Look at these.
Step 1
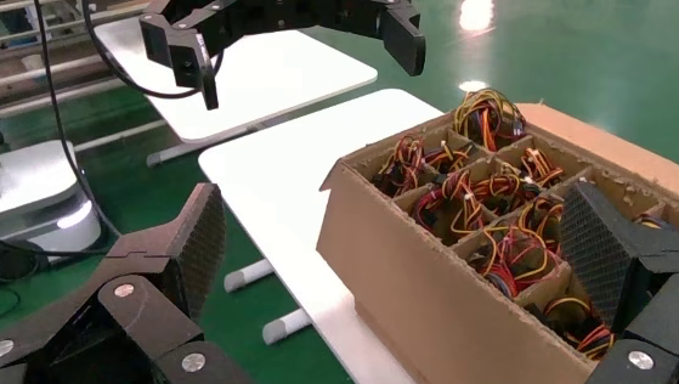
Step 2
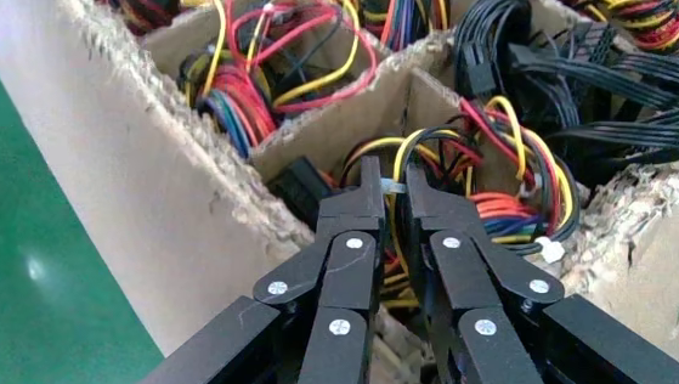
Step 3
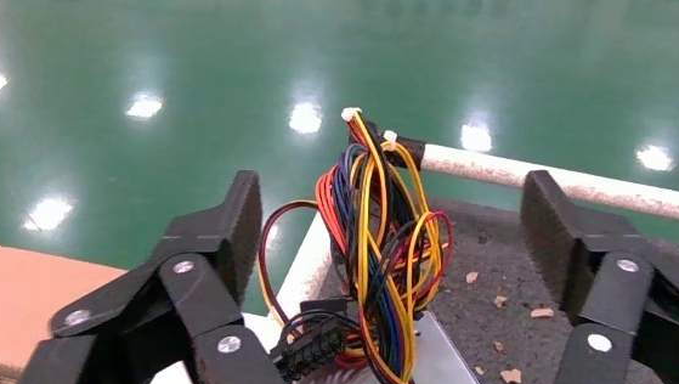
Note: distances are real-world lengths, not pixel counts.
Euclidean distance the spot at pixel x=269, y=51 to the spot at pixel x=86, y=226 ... 1424 mm
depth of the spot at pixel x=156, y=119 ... 2191 mm
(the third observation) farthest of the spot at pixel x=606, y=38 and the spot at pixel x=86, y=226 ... the spot at pixel x=606, y=38
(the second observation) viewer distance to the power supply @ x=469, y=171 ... 204 mm
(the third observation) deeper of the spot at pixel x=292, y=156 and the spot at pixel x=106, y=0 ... the spot at pixel x=106, y=0
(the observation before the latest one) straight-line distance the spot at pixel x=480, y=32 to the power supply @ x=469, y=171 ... 58 mm
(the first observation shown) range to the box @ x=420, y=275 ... 540 mm
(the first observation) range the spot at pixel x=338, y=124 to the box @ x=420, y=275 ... 768 mm
